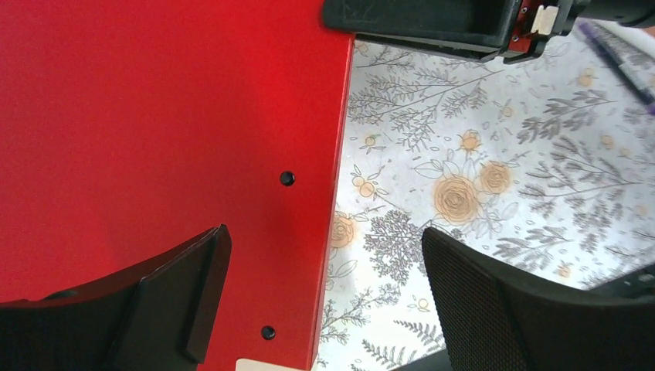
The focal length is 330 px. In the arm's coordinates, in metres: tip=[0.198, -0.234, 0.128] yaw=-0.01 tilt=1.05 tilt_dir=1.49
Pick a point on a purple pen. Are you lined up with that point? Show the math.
Purple pen: at (635, 84)
Going straight down, the gripper lands at: (321, 232)
Error right in the image ≈ 0.308 m
Error up in the image ≈ 0.145 m
Image right, in the arm's axes = (cos(yaw), sin(yaw)) = (cos(-0.01), sin(-0.01)) = (1.000, -0.010)
Image up, in the arm's axes = (-sin(yaw), cos(yaw)) = (0.010, 1.000)
Move = error right × image right + error up × image up = 0.308 × (1.000, -0.010) + 0.145 × (0.010, 1.000) = (0.309, 0.142) m
New position = tip + move = (0.198, -0.234) + (0.309, 0.142) = (0.507, -0.092) m
Length of the move = √(0.309² + 0.142²) = 0.340 m
Lined up (within 0.02 m)? 0.340 ≥ 0.02, so no
